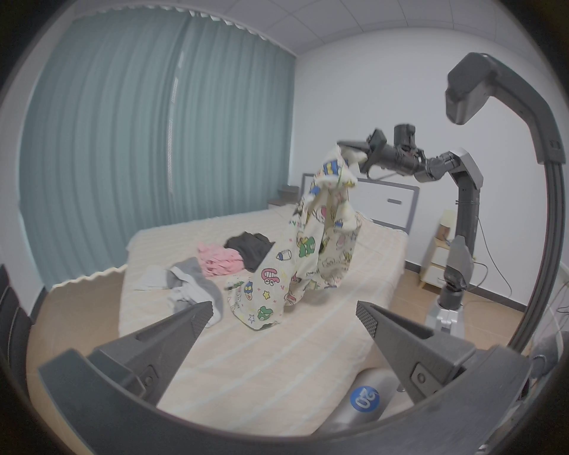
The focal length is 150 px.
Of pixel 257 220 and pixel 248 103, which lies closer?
pixel 257 220

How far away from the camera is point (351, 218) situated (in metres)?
0.325

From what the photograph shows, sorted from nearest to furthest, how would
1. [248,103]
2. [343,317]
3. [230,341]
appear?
1. [230,341]
2. [343,317]
3. [248,103]

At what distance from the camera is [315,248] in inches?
13.22

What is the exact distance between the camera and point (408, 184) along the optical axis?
119.5 centimetres

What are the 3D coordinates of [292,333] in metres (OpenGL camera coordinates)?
(0.025, -0.294, -0.375)

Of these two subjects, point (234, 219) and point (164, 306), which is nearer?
point (164, 306)

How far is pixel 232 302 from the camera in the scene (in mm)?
454

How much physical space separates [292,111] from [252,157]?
1.051 metres

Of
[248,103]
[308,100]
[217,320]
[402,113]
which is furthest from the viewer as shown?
[308,100]

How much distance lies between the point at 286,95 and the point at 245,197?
165.2 cm

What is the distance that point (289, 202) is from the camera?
7.094ft

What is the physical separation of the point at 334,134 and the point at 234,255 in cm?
183.1

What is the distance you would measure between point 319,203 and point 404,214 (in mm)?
1455

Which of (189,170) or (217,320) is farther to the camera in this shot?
(189,170)

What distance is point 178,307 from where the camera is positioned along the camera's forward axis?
0.340m

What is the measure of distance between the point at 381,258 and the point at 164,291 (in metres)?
1.063

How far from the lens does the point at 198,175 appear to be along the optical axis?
142.4cm

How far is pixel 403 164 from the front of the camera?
28.4 cm

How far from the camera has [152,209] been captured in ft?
3.849

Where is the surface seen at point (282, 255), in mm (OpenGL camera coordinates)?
(-4, -64, -349)

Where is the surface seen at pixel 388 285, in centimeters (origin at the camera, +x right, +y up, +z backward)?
(47.0, -26.0, -58.0)

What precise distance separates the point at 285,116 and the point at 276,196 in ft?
4.026
